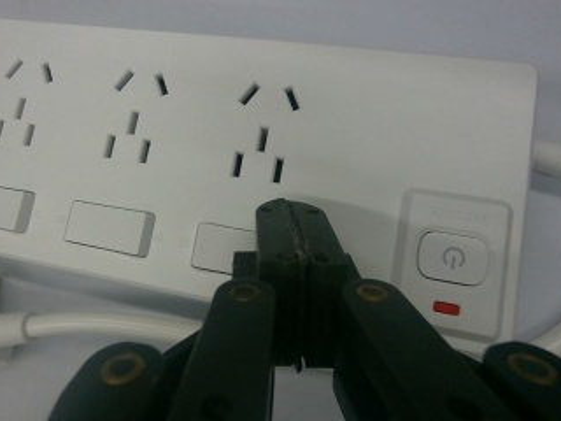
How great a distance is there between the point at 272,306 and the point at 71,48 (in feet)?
0.40

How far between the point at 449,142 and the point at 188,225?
0.265 ft

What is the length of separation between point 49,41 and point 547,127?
17.7 cm

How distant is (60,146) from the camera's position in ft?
0.41

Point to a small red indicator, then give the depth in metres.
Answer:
(447, 309), 0.106 metres

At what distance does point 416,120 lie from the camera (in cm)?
11.5

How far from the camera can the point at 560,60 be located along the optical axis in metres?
0.14

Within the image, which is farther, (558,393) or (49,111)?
(49,111)

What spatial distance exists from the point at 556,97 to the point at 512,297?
3.03 inches

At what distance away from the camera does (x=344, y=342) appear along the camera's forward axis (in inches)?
2.78

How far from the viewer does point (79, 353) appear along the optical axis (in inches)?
5.40

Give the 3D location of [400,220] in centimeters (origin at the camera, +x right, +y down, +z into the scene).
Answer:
(3.4, 0.3, 11.1)

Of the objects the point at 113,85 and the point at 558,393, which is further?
the point at 113,85

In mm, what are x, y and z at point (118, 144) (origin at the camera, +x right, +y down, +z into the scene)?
(-54, -22, 123)

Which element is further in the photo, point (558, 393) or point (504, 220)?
point (504, 220)

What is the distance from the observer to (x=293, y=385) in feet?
0.42

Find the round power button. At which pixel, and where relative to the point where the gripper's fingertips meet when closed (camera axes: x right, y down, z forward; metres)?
(451, 256), offset (0.046, 0.006, -0.006)

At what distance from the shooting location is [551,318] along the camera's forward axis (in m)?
0.13

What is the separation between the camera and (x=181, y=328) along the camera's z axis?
0.12 meters
